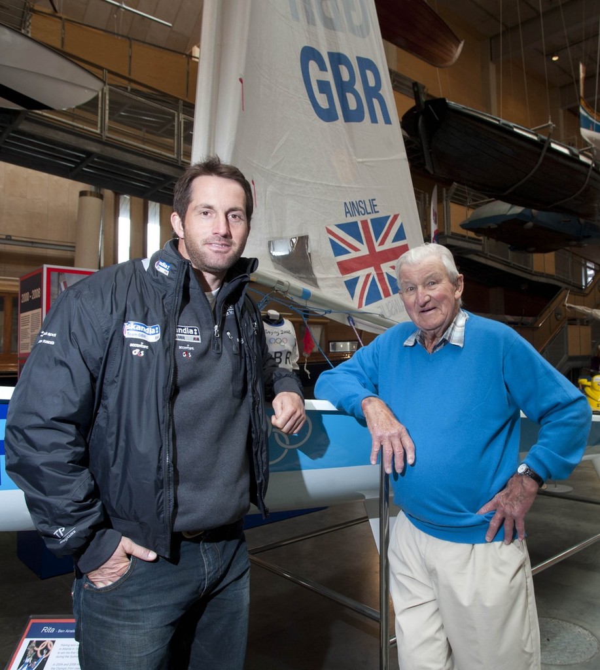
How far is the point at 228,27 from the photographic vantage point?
2395mm

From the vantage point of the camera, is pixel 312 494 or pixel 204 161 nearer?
pixel 204 161

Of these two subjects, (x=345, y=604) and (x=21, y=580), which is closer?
(x=345, y=604)

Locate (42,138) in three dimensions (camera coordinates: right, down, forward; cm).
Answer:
(-281, -214, 574)

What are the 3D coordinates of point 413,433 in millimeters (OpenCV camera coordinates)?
(266, 231, 1239)

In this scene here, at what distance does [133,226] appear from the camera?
933cm

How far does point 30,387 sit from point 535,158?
696 cm

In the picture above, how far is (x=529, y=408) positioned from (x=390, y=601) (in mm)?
1547

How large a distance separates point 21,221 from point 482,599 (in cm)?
895

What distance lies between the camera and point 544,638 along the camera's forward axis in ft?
6.91

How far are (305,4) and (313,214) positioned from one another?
1.17 meters

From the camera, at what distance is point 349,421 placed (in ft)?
5.37

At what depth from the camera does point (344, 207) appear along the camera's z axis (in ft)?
9.39

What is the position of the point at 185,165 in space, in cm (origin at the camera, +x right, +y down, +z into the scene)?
(-155, -229, 712)

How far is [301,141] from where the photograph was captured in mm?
2703

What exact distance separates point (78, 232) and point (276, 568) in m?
7.58

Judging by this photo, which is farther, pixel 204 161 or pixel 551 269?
pixel 551 269

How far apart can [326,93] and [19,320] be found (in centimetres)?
261

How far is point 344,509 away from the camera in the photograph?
13.5ft

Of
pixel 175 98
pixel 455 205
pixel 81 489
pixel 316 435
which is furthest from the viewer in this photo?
pixel 455 205

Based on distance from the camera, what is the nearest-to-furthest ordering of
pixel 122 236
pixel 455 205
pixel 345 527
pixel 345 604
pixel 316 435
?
pixel 316 435 → pixel 345 604 → pixel 345 527 → pixel 122 236 → pixel 455 205

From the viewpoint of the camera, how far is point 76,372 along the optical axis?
0.89 m

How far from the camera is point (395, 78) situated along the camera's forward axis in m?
10.0
